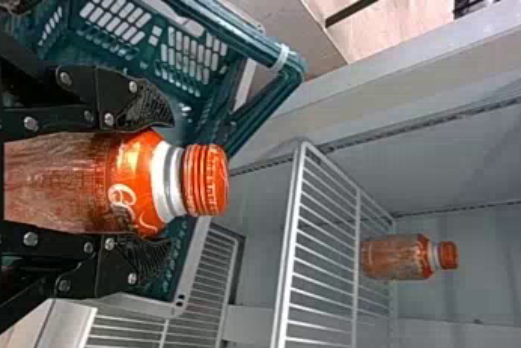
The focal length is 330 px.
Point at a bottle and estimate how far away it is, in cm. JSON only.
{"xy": [402, 256], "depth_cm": 45.5}
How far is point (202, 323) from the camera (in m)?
0.790
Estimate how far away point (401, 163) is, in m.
0.472
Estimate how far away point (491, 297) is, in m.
0.532
